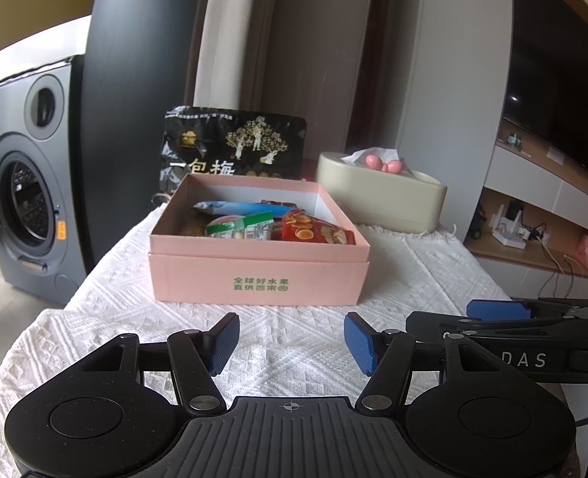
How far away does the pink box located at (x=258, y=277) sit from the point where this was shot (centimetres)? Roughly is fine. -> It's 25 centimetres away.
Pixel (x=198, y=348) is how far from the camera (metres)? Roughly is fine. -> Roughly 0.09 metres.
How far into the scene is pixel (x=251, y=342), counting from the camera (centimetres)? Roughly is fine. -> 22 centimetres from the camera.
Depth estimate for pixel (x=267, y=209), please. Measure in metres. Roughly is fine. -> Maybe 0.34 metres.
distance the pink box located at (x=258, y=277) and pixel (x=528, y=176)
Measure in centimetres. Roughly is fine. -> ~140 centimetres
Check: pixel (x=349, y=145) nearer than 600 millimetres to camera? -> nope
